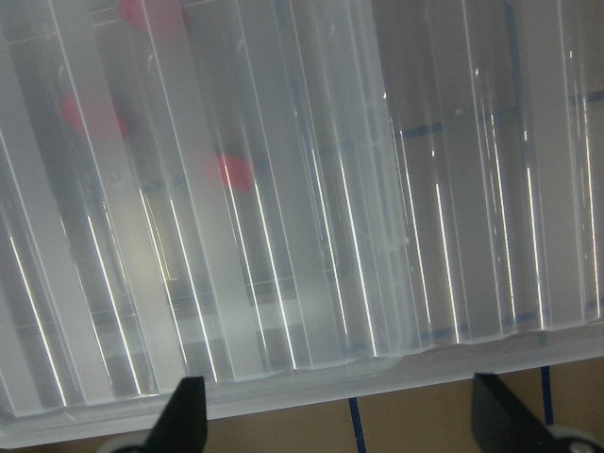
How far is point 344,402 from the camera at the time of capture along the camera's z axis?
1.794 ft

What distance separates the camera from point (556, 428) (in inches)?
21.34

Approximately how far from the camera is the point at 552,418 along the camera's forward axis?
559 mm

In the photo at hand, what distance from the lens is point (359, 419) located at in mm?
552

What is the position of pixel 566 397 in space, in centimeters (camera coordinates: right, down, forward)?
(33.1, 22.3, 55.4)

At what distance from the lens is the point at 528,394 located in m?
0.550

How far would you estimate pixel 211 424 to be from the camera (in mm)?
538

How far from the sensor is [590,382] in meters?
0.550

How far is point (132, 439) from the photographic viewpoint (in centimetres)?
37.5

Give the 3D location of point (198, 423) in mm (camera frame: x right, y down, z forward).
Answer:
(-34, 63, 137)

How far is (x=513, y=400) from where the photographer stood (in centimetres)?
12.4
